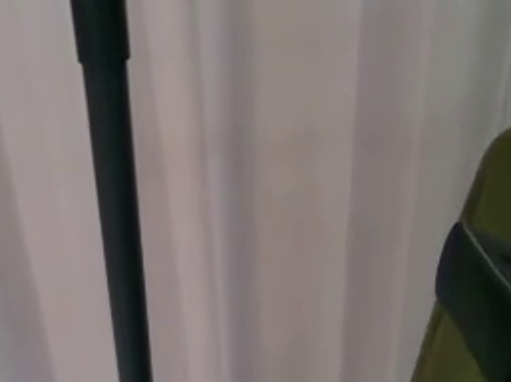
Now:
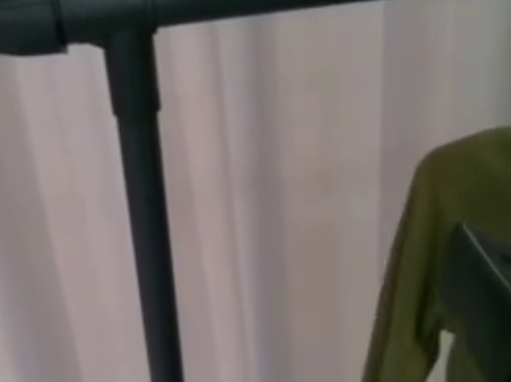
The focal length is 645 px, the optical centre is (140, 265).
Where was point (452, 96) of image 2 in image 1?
[430, 65]
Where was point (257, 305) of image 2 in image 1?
[227, 273]
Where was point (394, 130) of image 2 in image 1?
[371, 98]
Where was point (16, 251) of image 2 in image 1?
out of view
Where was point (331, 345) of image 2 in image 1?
[299, 314]
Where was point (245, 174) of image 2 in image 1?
[219, 139]
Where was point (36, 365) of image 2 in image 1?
[2, 330]
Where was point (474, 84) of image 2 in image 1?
[453, 54]
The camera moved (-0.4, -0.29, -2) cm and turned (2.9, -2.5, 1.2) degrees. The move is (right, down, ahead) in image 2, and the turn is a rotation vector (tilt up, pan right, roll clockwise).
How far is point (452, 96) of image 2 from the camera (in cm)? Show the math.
Same point in image 1: (430, 65)
Lens distortion: small
Without the rotation = (430, 65) rotated by (-2.9, 2.5, -1.2) degrees = (456, 90)
Disparity in y = 90 - 96 = -6 px, too small to triangulate
Depth: about 90.7 cm
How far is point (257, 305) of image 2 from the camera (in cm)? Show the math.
Same point in image 1: (227, 273)
Lens distortion: small
Without the rotation = (227, 273) rotated by (-2.9, 2.5, -1.2) degrees = (257, 304)
Disparity in y = 304 - 305 = -1 px, too small to triangulate
Depth: about 110.8 cm
